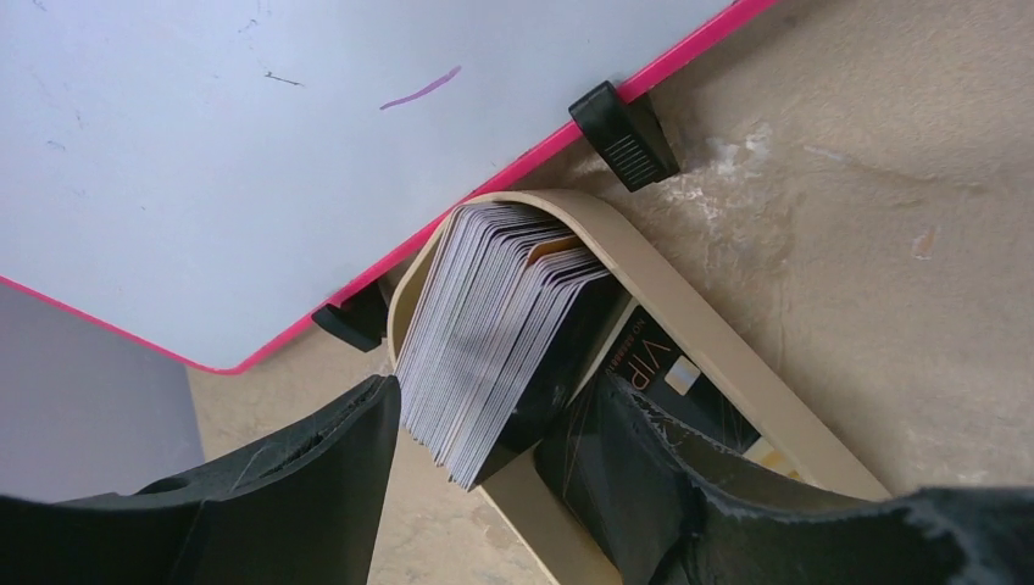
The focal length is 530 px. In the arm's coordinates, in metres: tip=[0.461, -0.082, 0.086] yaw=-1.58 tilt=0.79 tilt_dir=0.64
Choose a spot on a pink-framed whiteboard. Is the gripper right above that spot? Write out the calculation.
Pink-framed whiteboard: at (244, 146)
Spot straight below the gripper: (512, 377)
Gap right in the image: about -0.095 m
Gap up in the image: about 0.067 m
Image right, in the arm's axes = (cos(yaw), sin(yaw)) = (cos(-1.58), sin(-1.58)) = (-0.009, -1.000)
Image up, in the arm's axes = (-sin(yaw), cos(yaw)) = (1.000, -0.009)
Move = gap right * image right + gap up * image up = -0.095 * (-0.009, -1.000) + 0.067 * (1.000, -0.009) = (0.068, 0.094) m
New position = tip + move = (0.461, -0.082) + (0.068, 0.094) = (0.529, 0.012) m
Length of the move = sqrt(0.068^2 + 0.094^2) = 0.116 m
Lined up (within 0.02 m)? 0.116 >= 0.02, so no
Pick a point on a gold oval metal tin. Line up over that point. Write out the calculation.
Gold oval metal tin: at (696, 329)
Spot straight below the gripper: (512, 377)
Gap right in the image: about 0.046 m
Gap up in the image: about 0.014 m
Image right, in the arm's axes = (cos(yaw), sin(yaw)) = (cos(-1.58), sin(-1.58)) = (-0.009, -1.000)
Image up, in the arm's axes = (-sin(yaw), cos(yaw)) = (1.000, -0.009)
Move = gap right * image right + gap up * image up = 0.046 * (-0.009, -1.000) + 0.014 * (1.000, -0.009) = (0.014, -0.046) m
New position = tip + move = (0.461, -0.082) + (0.014, -0.046) = (0.475, -0.128) m
Length of the move = sqrt(0.014^2 + (-0.046)^2) = 0.048 m
Lined up before moving (within 0.02 m)? 0.048 >= 0.02, so no
